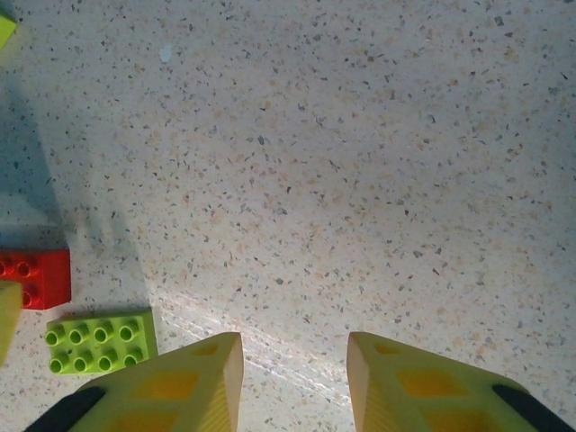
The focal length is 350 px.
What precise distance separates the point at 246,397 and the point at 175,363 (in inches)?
5.45

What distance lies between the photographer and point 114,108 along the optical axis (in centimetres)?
19.9

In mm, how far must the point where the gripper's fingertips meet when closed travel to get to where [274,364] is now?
105

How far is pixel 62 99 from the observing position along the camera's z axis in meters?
0.205

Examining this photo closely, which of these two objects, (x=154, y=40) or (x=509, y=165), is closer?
(x=509, y=165)

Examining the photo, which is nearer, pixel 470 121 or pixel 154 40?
pixel 470 121

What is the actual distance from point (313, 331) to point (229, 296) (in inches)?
1.91

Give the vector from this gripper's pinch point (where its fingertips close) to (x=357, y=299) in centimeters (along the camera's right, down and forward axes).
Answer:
(3.3, 0.6, 8.6)

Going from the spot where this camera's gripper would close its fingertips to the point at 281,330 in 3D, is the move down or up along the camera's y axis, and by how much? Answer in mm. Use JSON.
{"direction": "down", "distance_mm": 24}

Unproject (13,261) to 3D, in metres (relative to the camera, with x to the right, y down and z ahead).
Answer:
(-0.154, 0.023, 0.194)

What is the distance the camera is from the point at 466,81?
0.164 meters

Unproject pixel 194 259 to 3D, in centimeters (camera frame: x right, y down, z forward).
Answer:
(-5.2, 2.2, 19.4)

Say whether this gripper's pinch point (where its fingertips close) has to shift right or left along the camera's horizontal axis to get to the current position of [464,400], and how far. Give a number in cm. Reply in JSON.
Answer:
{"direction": "right", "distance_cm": 2.8}

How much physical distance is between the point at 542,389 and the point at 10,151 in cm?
31.9

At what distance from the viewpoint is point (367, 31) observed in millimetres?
171

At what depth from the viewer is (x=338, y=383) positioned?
0.183m

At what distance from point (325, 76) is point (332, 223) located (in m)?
0.074

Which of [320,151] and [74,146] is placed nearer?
[320,151]

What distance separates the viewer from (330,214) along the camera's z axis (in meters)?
0.179

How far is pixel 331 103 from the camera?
0.578 feet

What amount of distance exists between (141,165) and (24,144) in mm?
80

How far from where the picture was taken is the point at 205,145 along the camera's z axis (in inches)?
7.47

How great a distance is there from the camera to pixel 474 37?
0.162 metres

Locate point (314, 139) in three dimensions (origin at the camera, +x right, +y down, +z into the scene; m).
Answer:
(0.013, -0.040, 0.179)

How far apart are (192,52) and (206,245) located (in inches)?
4.11
